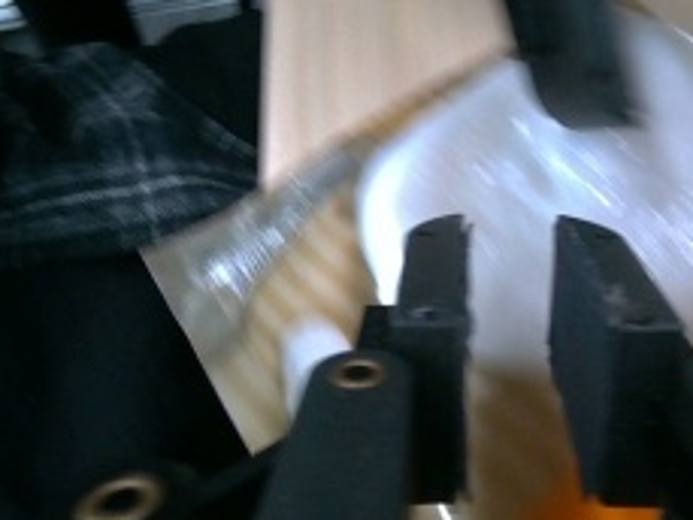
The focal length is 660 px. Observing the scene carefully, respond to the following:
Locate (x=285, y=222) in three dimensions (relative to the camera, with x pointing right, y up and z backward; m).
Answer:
(-0.015, 0.010, -0.181)

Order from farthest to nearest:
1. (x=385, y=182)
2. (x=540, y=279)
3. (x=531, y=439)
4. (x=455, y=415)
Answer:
1. (x=385, y=182)
2. (x=540, y=279)
3. (x=531, y=439)
4. (x=455, y=415)

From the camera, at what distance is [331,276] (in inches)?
6.68

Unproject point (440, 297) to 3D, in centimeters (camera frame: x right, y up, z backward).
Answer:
(1.2, -0.5, -7.9)

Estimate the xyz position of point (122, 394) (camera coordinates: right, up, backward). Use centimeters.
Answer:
(-6.5, -3.9, -20.8)

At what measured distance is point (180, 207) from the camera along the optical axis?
220 millimetres

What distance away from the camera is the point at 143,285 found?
0.714ft

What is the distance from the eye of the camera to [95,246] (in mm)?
217

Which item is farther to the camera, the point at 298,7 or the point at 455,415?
the point at 298,7

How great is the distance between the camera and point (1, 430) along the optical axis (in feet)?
0.666

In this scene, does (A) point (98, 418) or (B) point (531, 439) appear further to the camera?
(A) point (98, 418)

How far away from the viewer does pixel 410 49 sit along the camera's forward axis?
0.200 metres

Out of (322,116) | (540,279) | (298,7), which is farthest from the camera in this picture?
(298,7)

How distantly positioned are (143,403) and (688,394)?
6.89 inches

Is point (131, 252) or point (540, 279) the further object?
point (131, 252)

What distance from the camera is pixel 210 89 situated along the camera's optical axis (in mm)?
274

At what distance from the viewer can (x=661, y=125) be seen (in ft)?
0.544

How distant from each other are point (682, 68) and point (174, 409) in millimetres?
180

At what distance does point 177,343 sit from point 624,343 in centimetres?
16.8

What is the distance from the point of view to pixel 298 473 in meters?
0.059

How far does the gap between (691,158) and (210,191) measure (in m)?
0.149

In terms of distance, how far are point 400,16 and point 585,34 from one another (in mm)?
130

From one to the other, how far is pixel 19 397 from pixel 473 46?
0.555 ft
